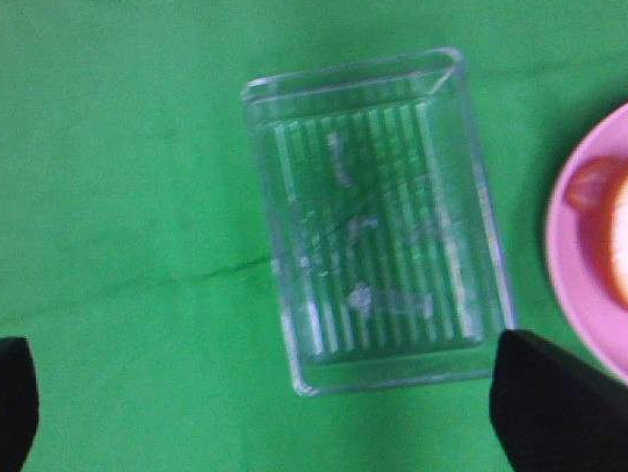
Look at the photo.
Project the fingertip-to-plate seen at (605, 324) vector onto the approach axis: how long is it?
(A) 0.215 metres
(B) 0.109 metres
A
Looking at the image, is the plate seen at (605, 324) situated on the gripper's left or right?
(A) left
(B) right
B
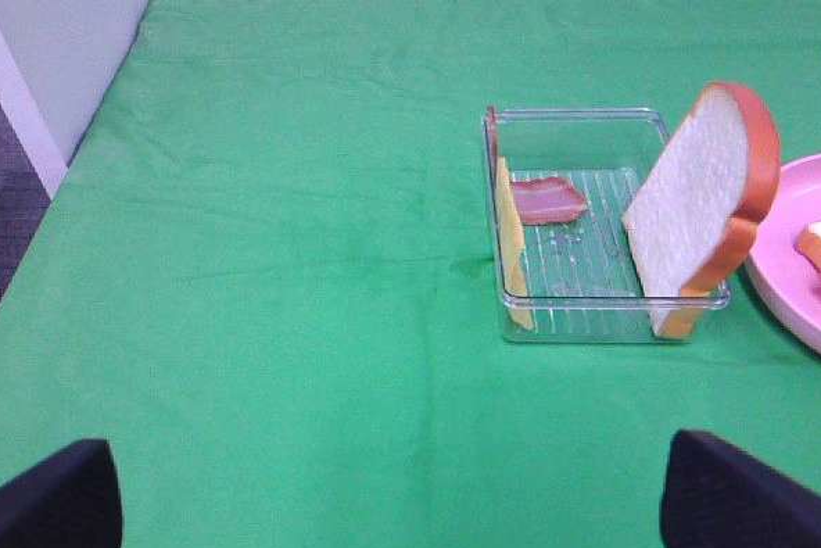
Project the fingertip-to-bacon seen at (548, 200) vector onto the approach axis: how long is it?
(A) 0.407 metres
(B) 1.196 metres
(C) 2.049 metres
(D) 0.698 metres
A
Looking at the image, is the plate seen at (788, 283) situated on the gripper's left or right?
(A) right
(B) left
A
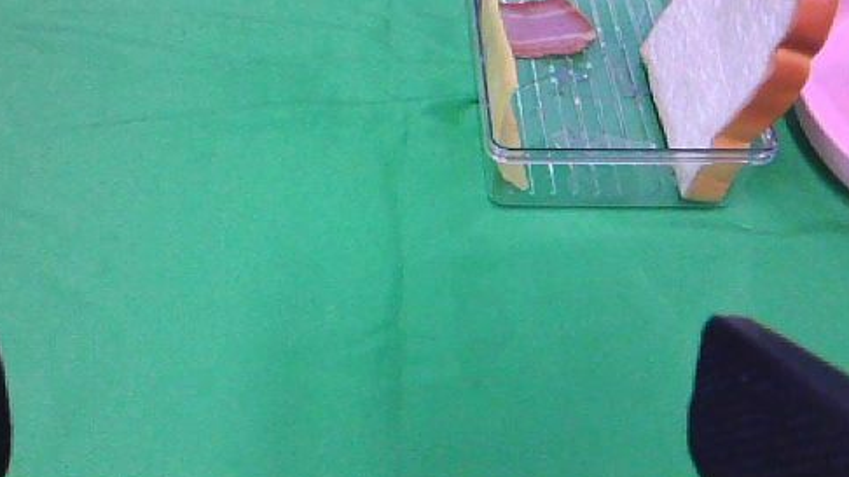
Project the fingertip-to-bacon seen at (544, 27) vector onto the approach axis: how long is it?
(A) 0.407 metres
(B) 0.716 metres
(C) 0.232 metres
A
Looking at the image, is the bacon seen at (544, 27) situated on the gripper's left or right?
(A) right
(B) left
A
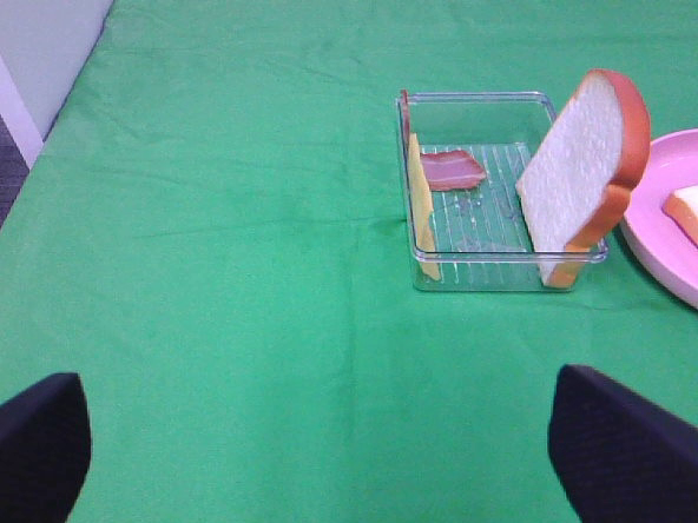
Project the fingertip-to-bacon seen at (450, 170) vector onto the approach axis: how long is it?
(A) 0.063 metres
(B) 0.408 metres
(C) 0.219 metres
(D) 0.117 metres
B
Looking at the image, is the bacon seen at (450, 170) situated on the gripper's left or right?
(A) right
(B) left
A
